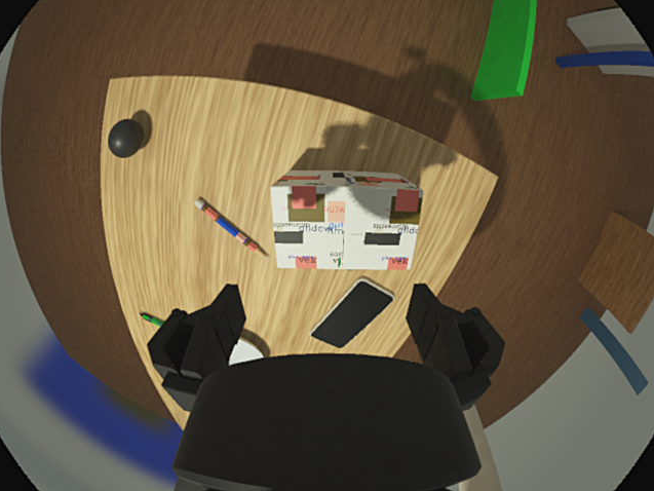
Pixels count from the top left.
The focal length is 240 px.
Along the viewing direction, how far away is the ball located at x=125, y=138? Answer in a sentence.
Answer: In camera coordinates, the ball located at x=125, y=138 has a depth of 20.0 cm.
the depth at the marker located at x=151, y=318? Answer in a sentence.
Answer: From where the picture was taken, the marker located at x=151, y=318 is about 39.1 cm away.
how far between the pencil located at x=228, y=227 and the marker located at x=151, y=318
Answer in a sentence.
Answer: The straight-line distance between the pencil located at x=228, y=227 and the marker located at x=151, y=318 is 32.0 cm.
